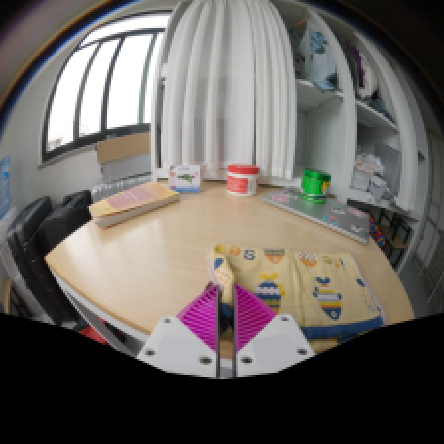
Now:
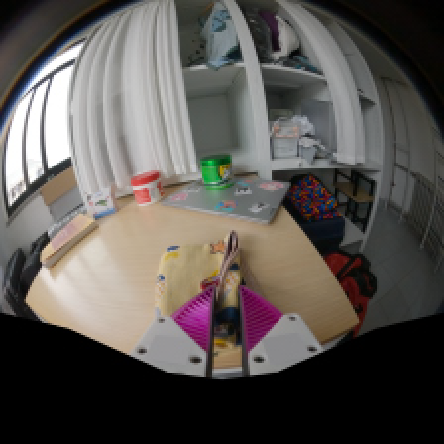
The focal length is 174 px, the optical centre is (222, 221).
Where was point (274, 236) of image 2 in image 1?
[369, 254]
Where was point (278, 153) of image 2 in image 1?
[354, 184]
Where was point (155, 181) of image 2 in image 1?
[256, 175]
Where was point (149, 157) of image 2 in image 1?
[247, 150]
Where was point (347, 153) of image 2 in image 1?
[405, 200]
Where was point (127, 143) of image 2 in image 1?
[226, 129]
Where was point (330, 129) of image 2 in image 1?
[396, 175]
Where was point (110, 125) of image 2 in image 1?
[212, 103]
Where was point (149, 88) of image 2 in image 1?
[264, 83]
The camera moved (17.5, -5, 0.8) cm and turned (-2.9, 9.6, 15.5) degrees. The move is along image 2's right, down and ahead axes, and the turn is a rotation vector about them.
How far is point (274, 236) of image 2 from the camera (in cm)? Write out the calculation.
Same point in image 1: (369, 254)
Lens distortion: too large to triangulate
Depth by eye ~ 29.7 cm
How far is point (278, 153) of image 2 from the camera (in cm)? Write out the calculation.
Same point in image 1: (354, 184)
Lens distortion: too large to triangulate
Depth by eye ~ 61.8 cm
